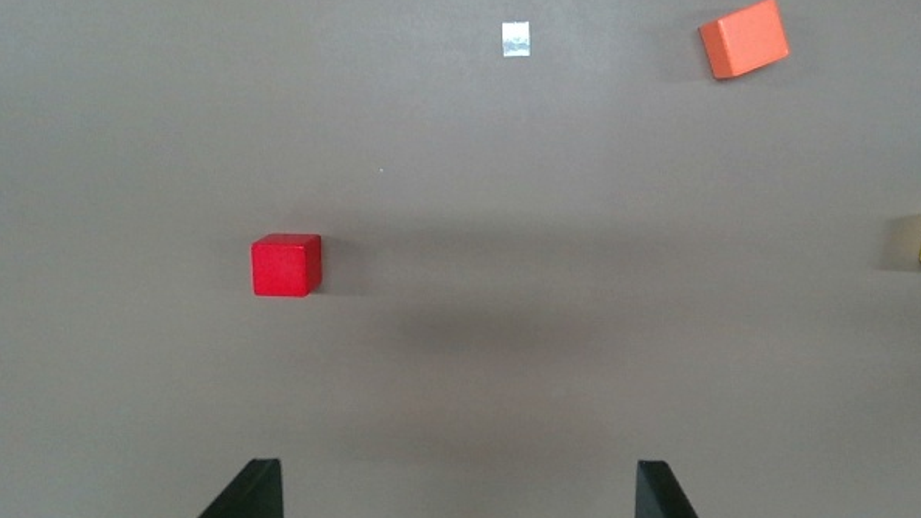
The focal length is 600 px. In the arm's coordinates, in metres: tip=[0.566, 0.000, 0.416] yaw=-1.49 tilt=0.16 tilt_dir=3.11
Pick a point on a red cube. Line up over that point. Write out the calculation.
Red cube: at (287, 264)
Going straight down, the gripper lands at: (495, 204)
Offset right in the picture ~ -0.186 m
Offset up in the picture ~ -0.041 m
Picture right, in the arm's axes = (cos(yaw), sin(yaw)) = (cos(-1.49), sin(-1.49)) = (0.081, -0.997)
Picture up, in the arm's axes = (-sin(yaw), cos(yaw)) = (0.997, 0.081)
Move = offset right * picture right + offset up * picture up = -0.186 * (0.081, -0.997) + (-0.041) * (0.997, 0.081) = (-0.056, 0.182) m
Goal = tip + move = (0.566, 0.000) + (-0.056, 0.182) = (0.510, 0.182) m
Length of the move = sqrt((-0.056)**2 + 0.182**2) = 0.190 m
Lined up before the move (within 0.02 m)? 0.190 >= 0.02, so no
